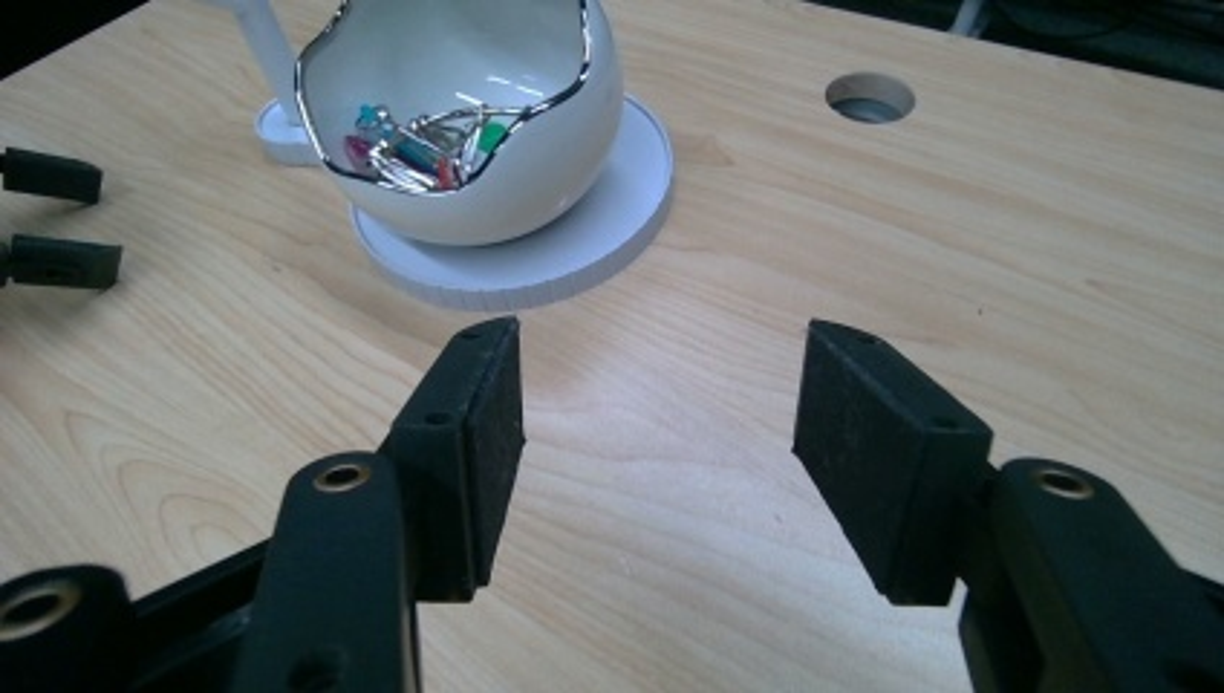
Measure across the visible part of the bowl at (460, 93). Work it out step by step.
Physical span: about 13.0 cm
Edges: (304, 122), (619, 122)
Span in the image = 619 - 304 = 315 px
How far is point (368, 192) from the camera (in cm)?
24.5
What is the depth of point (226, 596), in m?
0.065
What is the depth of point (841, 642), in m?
0.202
